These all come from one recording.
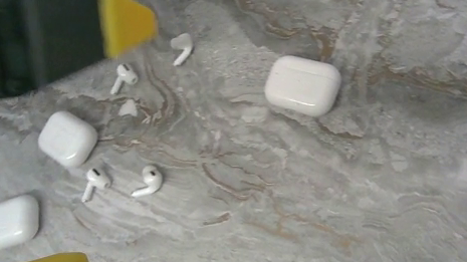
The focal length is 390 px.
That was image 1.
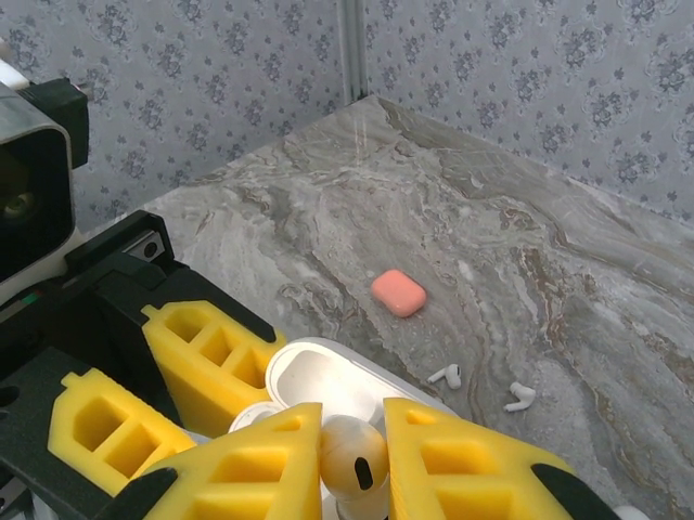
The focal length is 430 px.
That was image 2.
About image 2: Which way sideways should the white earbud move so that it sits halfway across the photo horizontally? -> left
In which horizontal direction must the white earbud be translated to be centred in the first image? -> right
